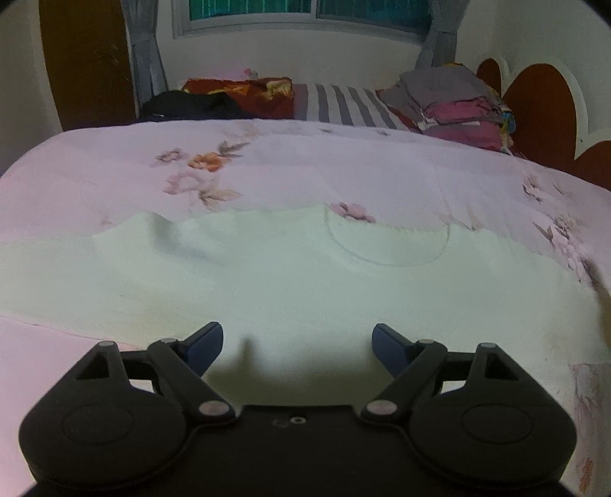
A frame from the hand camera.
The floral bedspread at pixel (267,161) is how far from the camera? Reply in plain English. Looks like 0.361 m.
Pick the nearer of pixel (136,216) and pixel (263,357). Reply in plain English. Looks like pixel (263,357).
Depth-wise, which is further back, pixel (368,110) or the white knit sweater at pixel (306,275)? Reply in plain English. I think pixel (368,110).
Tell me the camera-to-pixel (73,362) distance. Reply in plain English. Looks like 0.171 m.
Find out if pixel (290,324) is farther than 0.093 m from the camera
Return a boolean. True
